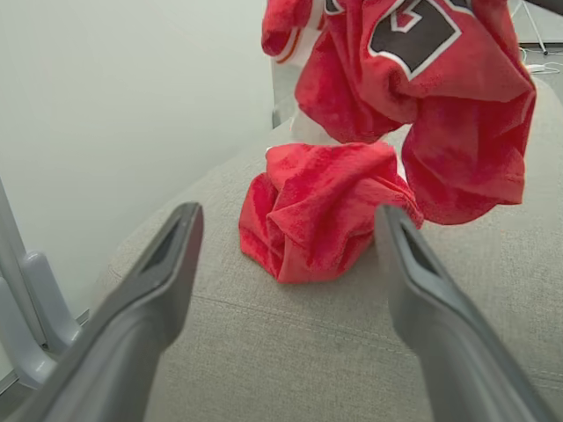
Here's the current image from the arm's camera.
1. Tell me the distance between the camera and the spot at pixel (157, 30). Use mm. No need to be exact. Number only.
818
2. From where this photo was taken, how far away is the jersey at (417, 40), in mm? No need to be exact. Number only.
182
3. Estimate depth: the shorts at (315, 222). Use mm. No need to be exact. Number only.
324
